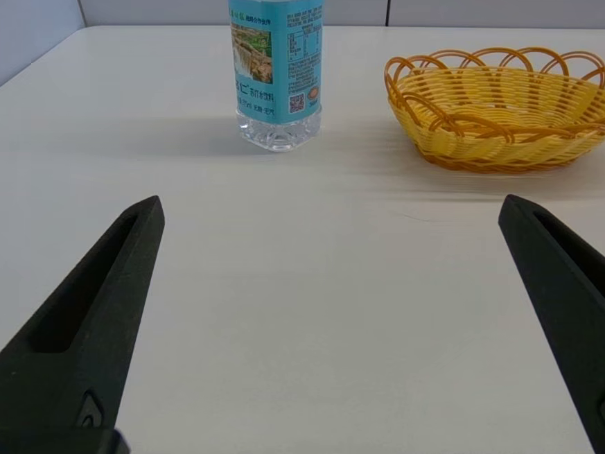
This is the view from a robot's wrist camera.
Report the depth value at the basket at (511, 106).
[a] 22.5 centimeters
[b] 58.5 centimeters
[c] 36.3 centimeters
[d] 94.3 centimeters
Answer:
c
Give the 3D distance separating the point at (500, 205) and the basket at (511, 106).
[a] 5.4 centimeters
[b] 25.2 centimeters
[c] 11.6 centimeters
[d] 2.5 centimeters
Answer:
c
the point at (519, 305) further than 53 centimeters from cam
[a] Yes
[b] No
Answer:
b
